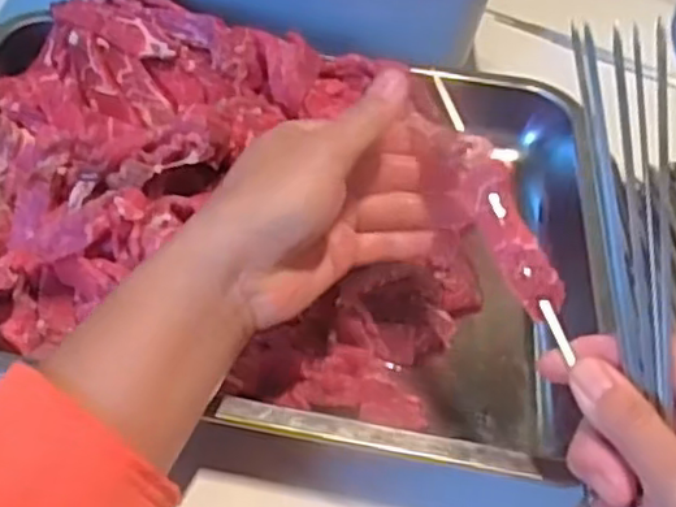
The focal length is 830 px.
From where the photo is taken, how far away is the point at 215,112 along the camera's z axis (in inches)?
18.21

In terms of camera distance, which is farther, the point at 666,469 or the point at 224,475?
the point at 224,475

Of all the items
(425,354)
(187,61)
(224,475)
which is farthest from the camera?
(187,61)

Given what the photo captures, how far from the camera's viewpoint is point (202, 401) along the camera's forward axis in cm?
32.6

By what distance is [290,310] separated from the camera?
351 millimetres

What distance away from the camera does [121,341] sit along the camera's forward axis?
308 millimetres

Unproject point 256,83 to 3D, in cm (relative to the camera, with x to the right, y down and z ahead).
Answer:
(-5.2, -10.8, 52.0)

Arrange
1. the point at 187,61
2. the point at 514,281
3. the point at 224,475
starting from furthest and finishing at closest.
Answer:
the point at 187,61 → the point at 224,475 → the point at 514,281

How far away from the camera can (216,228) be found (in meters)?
0.323

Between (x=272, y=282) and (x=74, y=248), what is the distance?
0.134 metres

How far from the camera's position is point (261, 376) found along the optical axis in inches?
16.31

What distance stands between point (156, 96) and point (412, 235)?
19.9 centimetres

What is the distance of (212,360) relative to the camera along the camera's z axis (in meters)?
0.325

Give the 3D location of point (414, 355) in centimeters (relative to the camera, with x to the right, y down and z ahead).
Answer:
(3.9, 5.3, 43.9)

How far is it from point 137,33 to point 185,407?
0.284 m

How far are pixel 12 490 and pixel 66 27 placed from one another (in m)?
0.340

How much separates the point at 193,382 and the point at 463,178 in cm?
14.6

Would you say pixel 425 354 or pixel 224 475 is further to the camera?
pixel 425 354

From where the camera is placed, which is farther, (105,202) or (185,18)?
(185,18)

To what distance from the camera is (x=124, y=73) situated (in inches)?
19.80

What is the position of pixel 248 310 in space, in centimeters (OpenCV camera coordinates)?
(-3.6, 2.3, 33.1)

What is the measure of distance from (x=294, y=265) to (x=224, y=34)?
0.762ft

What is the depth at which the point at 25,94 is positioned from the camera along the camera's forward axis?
481 mm
